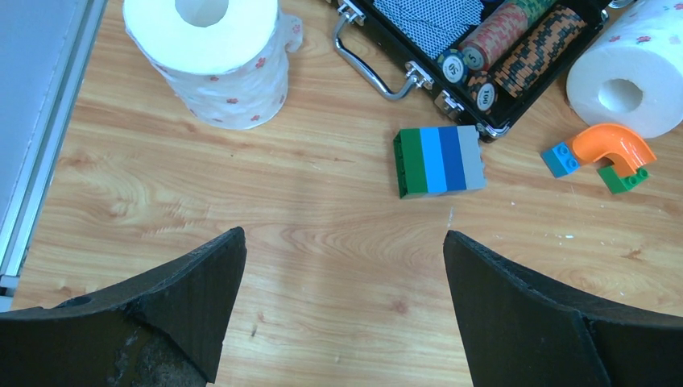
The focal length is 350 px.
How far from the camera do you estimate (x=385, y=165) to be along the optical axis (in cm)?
35.9

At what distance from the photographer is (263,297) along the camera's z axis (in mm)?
325

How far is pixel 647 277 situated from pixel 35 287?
1.973 feet

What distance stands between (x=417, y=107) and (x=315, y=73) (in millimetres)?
115

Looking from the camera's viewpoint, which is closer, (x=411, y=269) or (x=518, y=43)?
(x=411, y=269)

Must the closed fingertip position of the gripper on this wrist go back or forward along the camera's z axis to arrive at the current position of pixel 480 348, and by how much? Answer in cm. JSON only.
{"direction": "back", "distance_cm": 4.0}

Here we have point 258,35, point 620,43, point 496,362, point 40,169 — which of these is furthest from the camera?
point 40,169

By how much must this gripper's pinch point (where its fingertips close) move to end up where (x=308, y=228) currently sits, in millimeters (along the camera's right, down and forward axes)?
(-37, 14, 191)

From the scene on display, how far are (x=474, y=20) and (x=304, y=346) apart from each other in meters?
0.374

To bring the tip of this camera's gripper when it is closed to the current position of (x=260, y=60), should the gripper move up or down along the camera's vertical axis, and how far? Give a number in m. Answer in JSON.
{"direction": "up", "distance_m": 0.118}

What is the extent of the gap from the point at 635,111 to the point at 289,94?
34.4 centimetres

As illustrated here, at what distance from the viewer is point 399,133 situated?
338 millimetres

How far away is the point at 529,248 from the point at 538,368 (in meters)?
0.318

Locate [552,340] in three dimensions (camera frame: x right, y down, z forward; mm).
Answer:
(43, 30, 73)

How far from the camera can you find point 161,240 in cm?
32.5

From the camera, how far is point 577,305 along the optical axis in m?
0.073

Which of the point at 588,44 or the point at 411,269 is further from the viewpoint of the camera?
the point at 588,44

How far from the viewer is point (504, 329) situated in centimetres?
9.4

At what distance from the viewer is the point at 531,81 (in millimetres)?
357

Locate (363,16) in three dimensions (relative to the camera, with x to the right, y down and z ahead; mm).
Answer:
(16, -180, 347)

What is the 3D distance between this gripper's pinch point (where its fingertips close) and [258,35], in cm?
17.6

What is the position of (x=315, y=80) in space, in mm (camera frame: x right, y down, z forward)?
(-34, -123, 368)

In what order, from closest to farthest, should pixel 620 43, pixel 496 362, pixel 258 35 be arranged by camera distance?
pixel 496 362 → pixel 258 35 → pixel 620 43

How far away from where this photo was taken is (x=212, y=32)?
0.243m

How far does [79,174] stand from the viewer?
1.074 feet

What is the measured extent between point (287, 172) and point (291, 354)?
0.562 feet

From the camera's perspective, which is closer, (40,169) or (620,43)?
(620,43)
